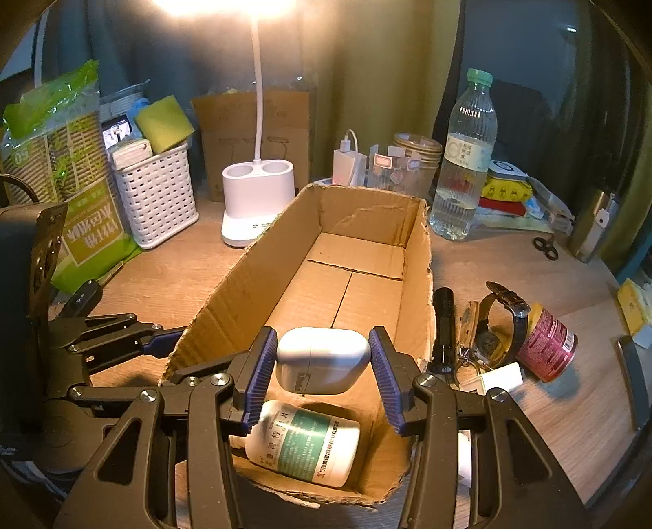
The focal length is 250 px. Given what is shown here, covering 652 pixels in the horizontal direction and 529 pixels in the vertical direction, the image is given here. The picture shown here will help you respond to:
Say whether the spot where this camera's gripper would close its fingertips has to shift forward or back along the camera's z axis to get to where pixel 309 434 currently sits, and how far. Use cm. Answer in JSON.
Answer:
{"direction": "back", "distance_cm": 2.6}

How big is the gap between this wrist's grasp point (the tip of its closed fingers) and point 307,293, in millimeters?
108

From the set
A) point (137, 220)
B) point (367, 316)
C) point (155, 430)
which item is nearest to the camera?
point (155, 430)

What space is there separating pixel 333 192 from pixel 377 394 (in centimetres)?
20.6

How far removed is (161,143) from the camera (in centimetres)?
21.6

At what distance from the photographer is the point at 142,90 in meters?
0.283

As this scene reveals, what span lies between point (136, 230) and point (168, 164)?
92 millimetres

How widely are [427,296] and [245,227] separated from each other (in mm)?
227

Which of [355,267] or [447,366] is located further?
[355,267]

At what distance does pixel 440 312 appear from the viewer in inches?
8.15

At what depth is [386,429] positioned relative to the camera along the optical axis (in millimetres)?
119

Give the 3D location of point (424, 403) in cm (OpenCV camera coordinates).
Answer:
(3.4, 4.6, 7.0)

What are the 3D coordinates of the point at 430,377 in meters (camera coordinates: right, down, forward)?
(0.039, 0.040, 0.077)

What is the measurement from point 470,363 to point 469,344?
0.023 metres

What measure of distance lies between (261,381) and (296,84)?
406 mm

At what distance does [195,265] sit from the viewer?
259mm

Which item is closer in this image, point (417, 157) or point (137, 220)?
point (137, 220)

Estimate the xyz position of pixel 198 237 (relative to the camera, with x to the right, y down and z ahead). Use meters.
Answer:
(-0.161, -0.037, 0.297)

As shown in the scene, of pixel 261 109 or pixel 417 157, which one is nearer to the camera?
pixel 261 109

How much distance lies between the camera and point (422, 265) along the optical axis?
0.181 m

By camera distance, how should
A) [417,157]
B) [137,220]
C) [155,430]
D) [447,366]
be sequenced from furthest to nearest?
[417,157] → [137,220] → [447,366] → [155,430]

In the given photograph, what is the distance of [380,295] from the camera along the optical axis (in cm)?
23.5

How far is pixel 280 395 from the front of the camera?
162 millimetres

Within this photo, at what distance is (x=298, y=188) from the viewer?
0.349 meters

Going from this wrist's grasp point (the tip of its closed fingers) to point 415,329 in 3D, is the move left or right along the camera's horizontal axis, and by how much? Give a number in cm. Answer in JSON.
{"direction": "right", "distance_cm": 5.9}

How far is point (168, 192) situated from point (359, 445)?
12.85 inches

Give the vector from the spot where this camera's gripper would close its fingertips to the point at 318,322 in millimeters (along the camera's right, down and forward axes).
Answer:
(-4, 12, 83)
